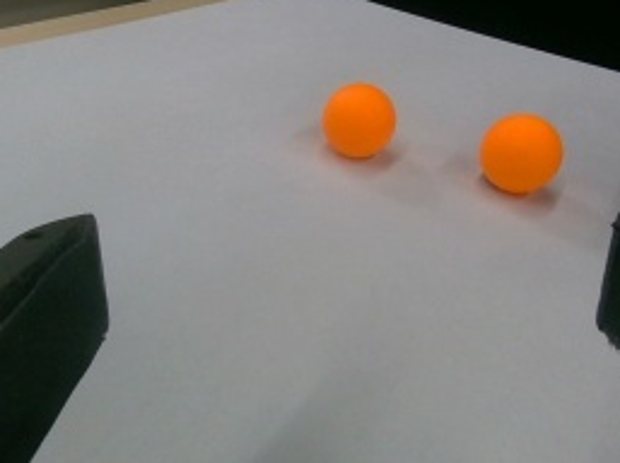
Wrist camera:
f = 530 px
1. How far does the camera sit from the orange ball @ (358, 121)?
0.271m
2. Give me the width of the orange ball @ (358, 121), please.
0.039m
